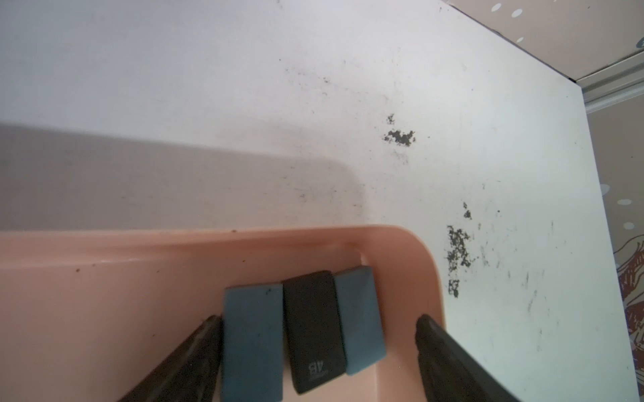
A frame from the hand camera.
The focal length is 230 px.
(1) With the gripper opened to 3.6 cm, will the dark eraser at <314, 334> fit between the fingers?
a. Yes
b. No
Solution: a.
(2) depth from camera for the blue eraser at <253, 310>
a. 6 cm
b. 2 cm
c. 9 cm
d. 4 cm
Solution: c.
(3) How far away from the viewer does the salmon-pink storage box sit?
a. 8 cm
b. 4 cm
Solution: a.
